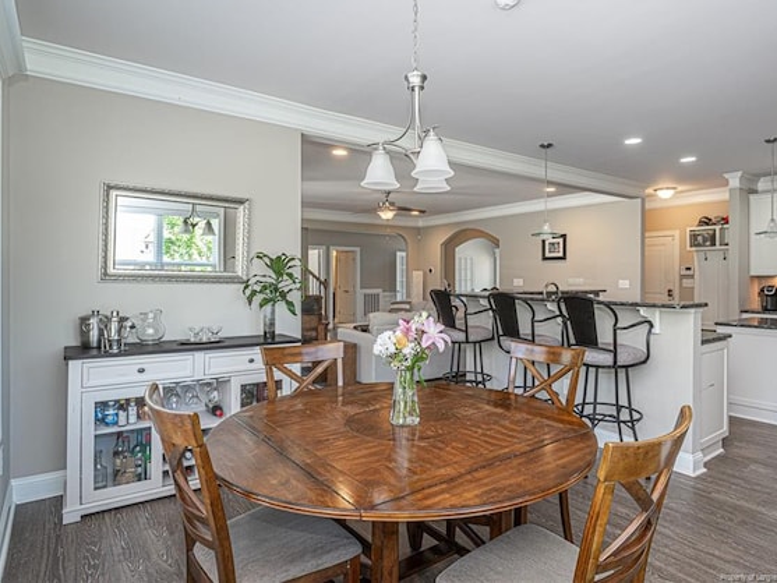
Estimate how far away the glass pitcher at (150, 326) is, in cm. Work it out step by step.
Endpoints: (149, 309), (149, 343)
Physical span ≈ 21.0 cm
Apparent span = 343 − 309 = 34 px
Focal length ≈ 490 px
Depth = focal length × physical span / apparent span = 490 × 21.0 / 34 = 302.6 cm
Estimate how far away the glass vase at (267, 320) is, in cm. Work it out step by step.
Endpoints: (268, 303), (268, 342)
Physical span ≈ 27.3 cm
Apparent span = 342 − 303 = 39 px
Depth = focal length × physical span / apparent span = 490 × 27.3 / 39 = 343.0 cm
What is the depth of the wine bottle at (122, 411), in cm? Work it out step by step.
Endpoints: (122, 399), (122, 426)
Physical span ≈ 15.4 cm
Apparent span = 426 − 399 = 27 px
Depth = focal length × physical span / apparent span = 490 × 15.4 / 27 = 279.5 cm
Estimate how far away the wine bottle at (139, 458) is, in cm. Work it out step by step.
Endpoints: (140, 430), (139, 481)
Physical span ≈ 29.1 cm
Apparent span = √((140 − 139)² + (481 − 430)²) = 51 px
Depth = focal length × physical span / apparent span = 490 × 29.1 / 51 = 279.6 cm
